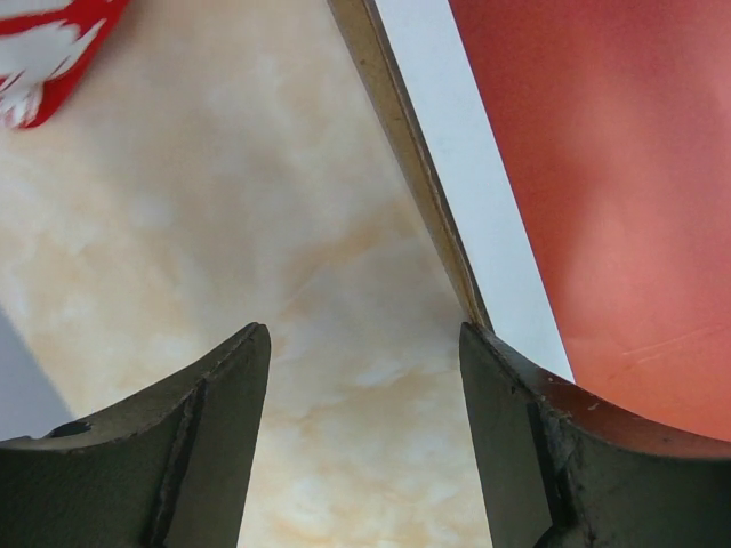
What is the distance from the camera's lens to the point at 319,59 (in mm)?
138

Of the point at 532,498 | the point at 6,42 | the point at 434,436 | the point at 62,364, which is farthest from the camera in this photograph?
the point at 62,364

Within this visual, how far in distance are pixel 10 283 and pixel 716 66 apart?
0.792 feet

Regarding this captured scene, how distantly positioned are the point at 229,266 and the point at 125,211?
4.2 cm

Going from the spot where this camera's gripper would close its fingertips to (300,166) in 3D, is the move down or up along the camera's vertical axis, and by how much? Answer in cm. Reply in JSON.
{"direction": "up", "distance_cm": 5.2}

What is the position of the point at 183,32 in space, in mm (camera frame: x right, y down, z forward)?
(-54, -71, 145)

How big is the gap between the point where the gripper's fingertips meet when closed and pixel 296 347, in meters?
0.03

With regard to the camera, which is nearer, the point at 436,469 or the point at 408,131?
the point at 408,131

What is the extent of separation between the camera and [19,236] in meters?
0.18

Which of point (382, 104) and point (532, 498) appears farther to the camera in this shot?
point (382, 104)

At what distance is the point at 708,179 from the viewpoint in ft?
0.39

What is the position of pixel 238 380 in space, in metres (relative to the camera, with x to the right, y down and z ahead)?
(-0.029, 0.025, 0.113)

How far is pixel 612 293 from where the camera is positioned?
0.437 ft

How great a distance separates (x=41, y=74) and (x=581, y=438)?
0.16 m

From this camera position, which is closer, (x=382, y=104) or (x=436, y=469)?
(x=382, y=104)

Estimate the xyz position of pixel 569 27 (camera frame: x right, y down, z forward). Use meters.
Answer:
(0.048, -0.058, 0.116)

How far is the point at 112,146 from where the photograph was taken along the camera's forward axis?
0.16 meters

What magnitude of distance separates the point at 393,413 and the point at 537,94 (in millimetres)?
108

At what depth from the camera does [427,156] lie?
13.4cm

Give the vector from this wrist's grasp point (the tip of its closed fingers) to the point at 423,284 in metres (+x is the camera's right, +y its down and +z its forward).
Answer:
(0.018, -0.016, 0.001)

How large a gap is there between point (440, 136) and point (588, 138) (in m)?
0.04

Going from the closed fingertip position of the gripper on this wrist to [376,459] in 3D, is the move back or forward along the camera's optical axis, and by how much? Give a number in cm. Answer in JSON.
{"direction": "forward", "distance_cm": 2.6}

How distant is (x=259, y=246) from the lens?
0.526 ft

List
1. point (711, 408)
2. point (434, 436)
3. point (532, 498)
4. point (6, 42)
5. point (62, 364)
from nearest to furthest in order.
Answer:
1. point (532, 498)
2. point (6, 42)
3. point (711, 408)
4. point (434, 436)
5. point (62, 364)

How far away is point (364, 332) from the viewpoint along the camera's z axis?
0.16m

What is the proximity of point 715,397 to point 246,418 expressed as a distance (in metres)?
0.13

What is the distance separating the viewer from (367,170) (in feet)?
0.47
